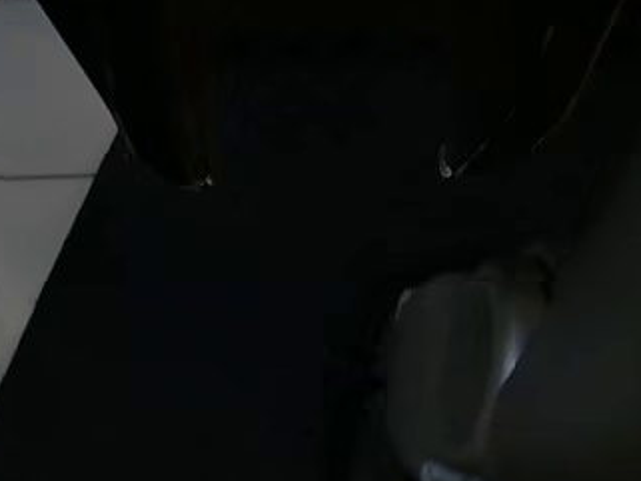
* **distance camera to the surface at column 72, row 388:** 60.8 centimetres
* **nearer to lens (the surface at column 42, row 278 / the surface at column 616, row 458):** the surface at column 616, row 458
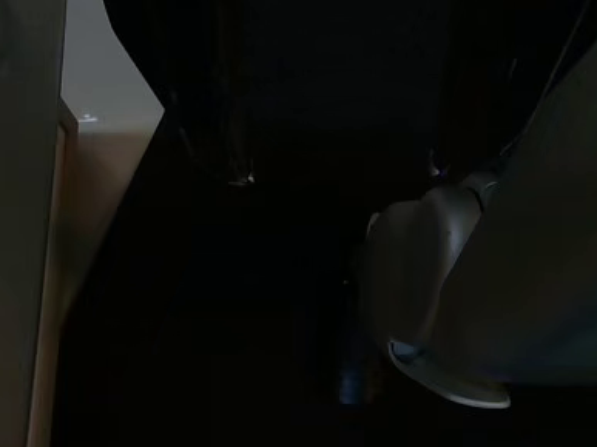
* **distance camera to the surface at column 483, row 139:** 9.3 centimetres
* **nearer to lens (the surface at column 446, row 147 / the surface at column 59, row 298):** the surface at column 446, row 147
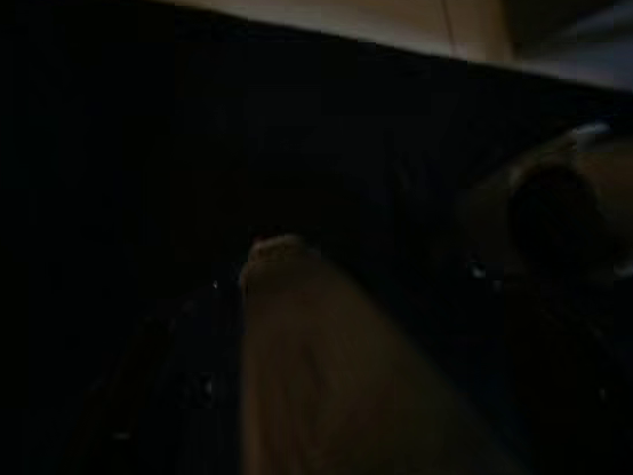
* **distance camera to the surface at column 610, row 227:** 25.1 centimetres
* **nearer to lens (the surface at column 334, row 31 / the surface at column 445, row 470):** the surface at column 445, row 470
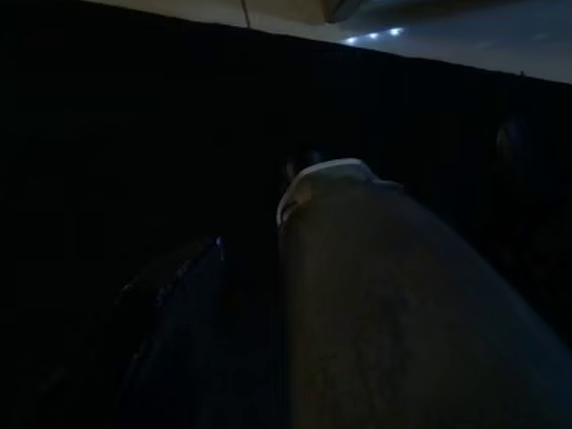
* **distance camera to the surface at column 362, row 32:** 64.5 centimetres
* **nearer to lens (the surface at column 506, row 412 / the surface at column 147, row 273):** the surface at column 147, row 273
